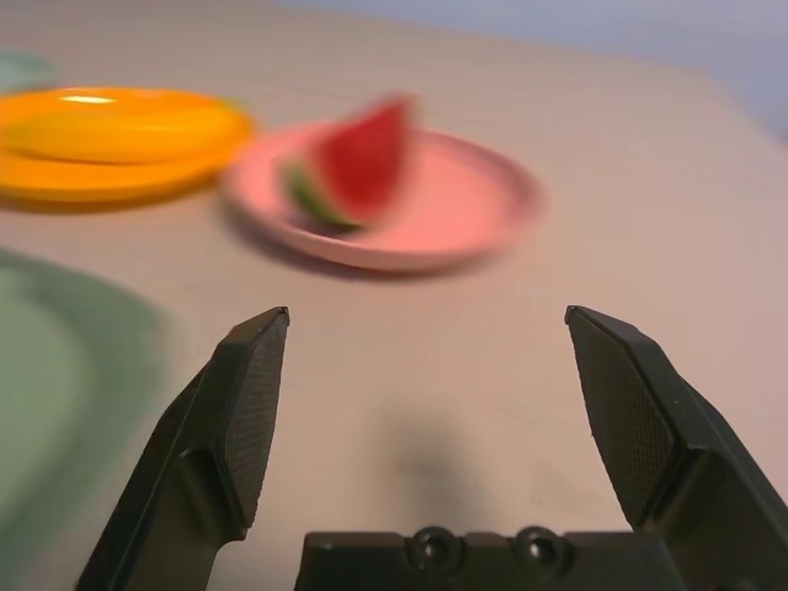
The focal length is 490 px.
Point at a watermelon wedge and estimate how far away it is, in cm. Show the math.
Position in the image: (342, 181)
Endpoints: (333, 127), (394, 203)
Size in the image = √((394 - 333)² + (203 - 127)²) = 97 px
True size ≈ 5.6 cm
Depth = focal length × true size / size in the image = 490 × 5.6 / 97 = 28.3 cm
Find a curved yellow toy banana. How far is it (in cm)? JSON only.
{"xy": [89, 136], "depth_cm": 32.3}
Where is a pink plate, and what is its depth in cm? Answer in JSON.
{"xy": [469, 200], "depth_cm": 33.9}
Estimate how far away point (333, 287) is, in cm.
25.8
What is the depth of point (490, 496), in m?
0.175
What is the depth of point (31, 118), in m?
0.332
